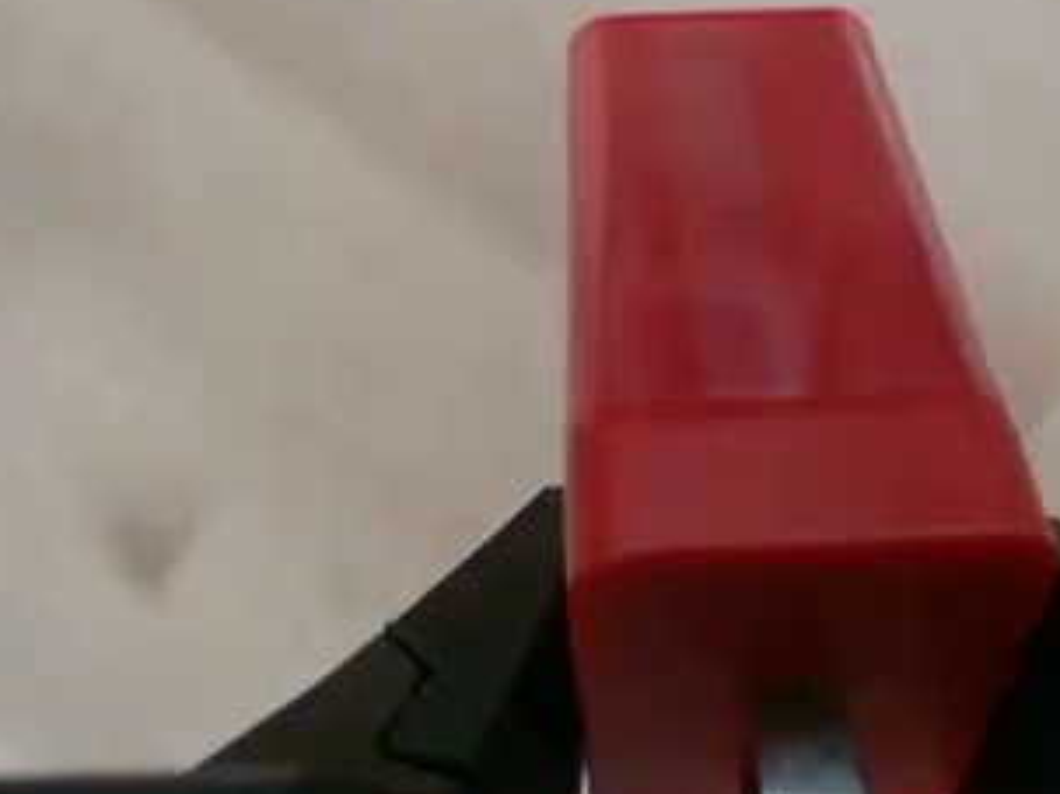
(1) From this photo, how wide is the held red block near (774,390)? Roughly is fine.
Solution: Something like 29mm.
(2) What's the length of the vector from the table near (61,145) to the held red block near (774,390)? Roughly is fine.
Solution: Just about 187mm.
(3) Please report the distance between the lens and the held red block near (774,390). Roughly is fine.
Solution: The camera is 74mm from the held red block near (774,390).
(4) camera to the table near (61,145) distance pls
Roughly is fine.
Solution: 213mm or so.
